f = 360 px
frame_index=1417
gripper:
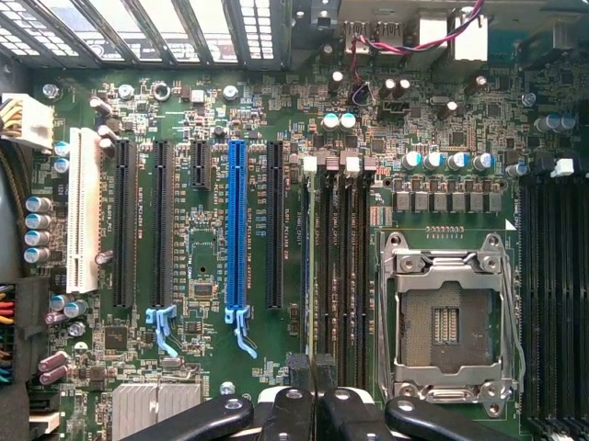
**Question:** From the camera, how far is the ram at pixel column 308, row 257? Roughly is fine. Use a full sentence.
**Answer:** The distance from the camera to the ram at pixel column 308, row 257 comes out to 198 millimetres.

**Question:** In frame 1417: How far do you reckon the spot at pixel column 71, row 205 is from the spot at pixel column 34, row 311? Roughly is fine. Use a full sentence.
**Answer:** Measured point to point, the spot at pixel column 71, row 205 and the spot at pixel column 34, row 311 are 58 millimetres apart.

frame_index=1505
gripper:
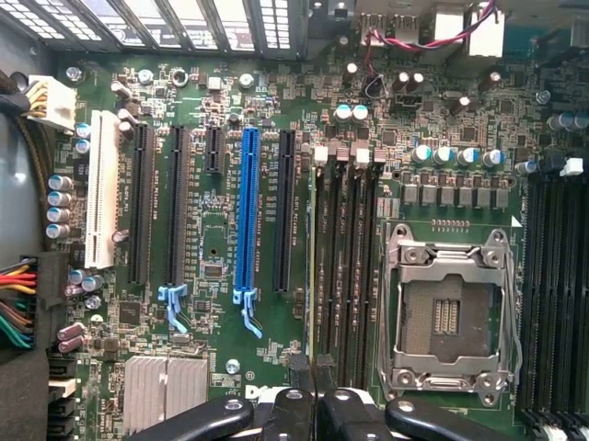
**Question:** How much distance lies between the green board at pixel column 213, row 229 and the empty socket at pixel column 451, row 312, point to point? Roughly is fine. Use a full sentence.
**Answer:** The empty socket at pixel column 451, row 312 lies at a distance from the green board at pixel column 213, row 229 of about 146 millimetres.

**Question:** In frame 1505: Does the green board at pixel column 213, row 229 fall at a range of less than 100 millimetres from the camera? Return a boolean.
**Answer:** False

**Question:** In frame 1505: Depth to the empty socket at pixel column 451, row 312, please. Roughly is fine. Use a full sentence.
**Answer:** Looking through the camera, the empty socket at pixel column 451, row 312 is about 208 millimetres away.

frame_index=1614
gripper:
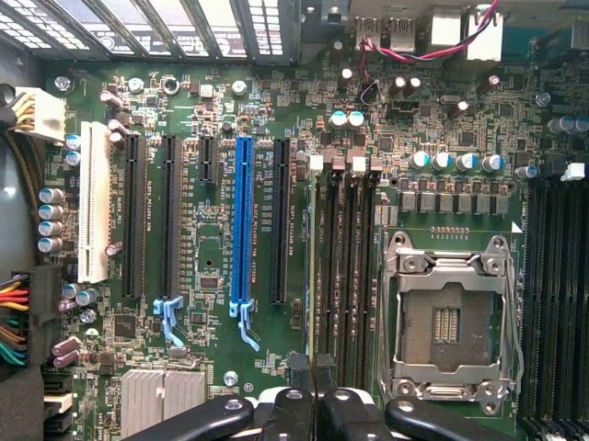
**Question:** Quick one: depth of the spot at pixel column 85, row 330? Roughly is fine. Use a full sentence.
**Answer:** The distance between the lens and the spot at pixel column 85, row 330 is 208 millimetres.

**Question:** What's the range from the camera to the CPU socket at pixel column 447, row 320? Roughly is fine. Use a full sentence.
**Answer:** The camera depth at the CPU socket at pixel column 447, row 320 is 205 millimetres.

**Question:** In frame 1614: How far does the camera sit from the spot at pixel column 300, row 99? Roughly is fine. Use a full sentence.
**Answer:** Looking through the camera, the spot at pixel column 300, row 99 is about 205 millimetres away.

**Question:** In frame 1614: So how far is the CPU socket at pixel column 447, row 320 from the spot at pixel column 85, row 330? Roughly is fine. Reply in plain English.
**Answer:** Straight-line distance, the CPU socket at pixel column 447, row 320 to the spot at pixel column 85, row 330: 208 millimetres.

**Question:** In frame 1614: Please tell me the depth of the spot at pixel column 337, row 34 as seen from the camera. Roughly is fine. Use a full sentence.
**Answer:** Looking through the camera, the spot at pixel column 337, row 34 is about 195 millimetres away.

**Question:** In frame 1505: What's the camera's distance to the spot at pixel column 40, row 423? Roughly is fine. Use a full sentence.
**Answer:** Relative to the camera, the spot at pixel column 40, row 423 sits at a depth of 183 millimetres.

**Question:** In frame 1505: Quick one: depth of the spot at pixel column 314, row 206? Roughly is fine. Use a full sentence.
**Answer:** The camera is separated from the spot at pixel column 314, row 206 by 206 millimetres.

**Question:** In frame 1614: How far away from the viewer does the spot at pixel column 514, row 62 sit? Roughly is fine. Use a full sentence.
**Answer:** The distance from the camera to the spot at pixel column 514, row 62 is 204 millimetres.

